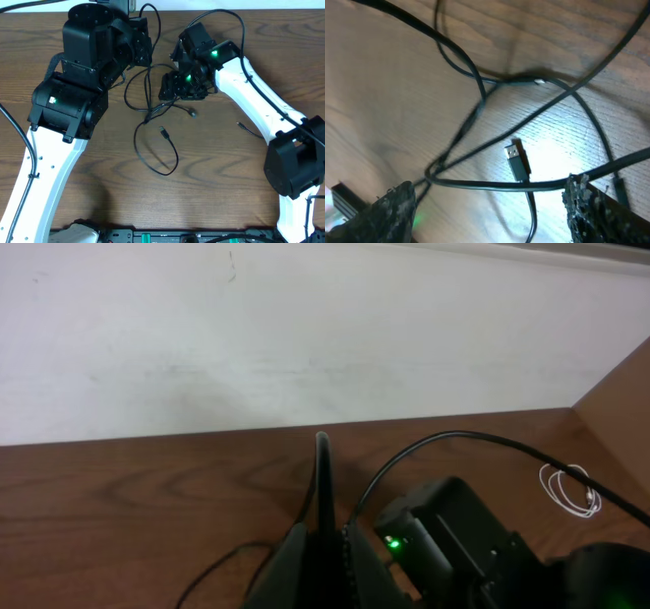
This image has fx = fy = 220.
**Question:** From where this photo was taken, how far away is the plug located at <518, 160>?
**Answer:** ~233 millimetres

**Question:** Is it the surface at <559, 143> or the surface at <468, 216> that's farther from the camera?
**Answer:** The surface at <468, 216>

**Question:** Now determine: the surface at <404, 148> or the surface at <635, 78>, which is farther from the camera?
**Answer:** The surface at <404, 148>

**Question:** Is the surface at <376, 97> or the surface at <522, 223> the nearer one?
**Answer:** The surface at <522, 223>

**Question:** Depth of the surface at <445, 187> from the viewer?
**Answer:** ~311 millimetres

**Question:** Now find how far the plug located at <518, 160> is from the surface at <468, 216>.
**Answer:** ~131 millimetres

